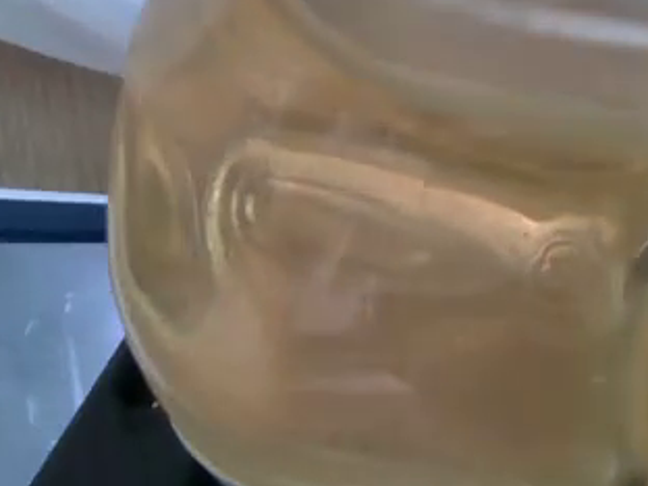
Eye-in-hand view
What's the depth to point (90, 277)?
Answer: Looks like 0.185 metres.
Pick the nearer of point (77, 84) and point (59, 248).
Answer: It's point (59, 248).
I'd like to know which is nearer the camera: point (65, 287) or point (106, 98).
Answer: It's point (65, 287).
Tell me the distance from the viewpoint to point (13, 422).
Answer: Roughly 0.160 metres.
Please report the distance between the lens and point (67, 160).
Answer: The depth is 0.269 metres.
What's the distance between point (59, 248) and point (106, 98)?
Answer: The distance is about 0.131 metres.
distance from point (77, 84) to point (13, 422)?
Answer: ~0.164 metres
